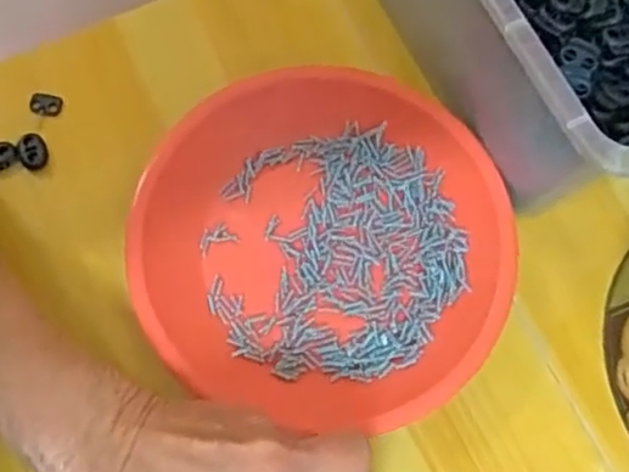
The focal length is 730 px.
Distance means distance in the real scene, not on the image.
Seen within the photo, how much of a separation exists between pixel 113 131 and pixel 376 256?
0.17 metres

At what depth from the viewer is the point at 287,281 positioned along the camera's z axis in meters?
0.39

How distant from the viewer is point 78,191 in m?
0.40

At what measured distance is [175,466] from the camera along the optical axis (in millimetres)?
288

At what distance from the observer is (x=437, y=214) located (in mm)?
398

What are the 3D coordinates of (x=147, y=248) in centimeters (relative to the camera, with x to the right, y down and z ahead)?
(-8.6, 0.7, 37.5)

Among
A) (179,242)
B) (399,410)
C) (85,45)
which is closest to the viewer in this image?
(399,410)

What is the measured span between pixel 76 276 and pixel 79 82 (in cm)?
11.7

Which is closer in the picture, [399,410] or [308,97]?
[399,410]

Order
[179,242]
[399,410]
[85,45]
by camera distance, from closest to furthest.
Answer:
[399,410] < [179,242] < [85,45]

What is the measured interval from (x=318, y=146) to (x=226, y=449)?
185 mm

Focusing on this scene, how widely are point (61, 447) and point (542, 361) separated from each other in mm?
244

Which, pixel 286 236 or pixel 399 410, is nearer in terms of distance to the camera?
pixel 399 410

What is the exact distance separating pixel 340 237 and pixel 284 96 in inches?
3.30

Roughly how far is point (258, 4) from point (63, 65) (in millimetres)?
125

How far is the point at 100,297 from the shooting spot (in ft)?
1.27

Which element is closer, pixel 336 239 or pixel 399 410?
pixel 399 410

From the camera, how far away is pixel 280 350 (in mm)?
378

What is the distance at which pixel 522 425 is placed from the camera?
37.8cm

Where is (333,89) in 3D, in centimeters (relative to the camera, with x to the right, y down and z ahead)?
(1.1, -8.0, 40.0)

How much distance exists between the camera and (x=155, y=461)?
11.37 inches

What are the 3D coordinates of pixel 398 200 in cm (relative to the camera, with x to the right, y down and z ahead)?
(4.6, -2.0, 40.2)

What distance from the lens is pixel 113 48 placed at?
431mm
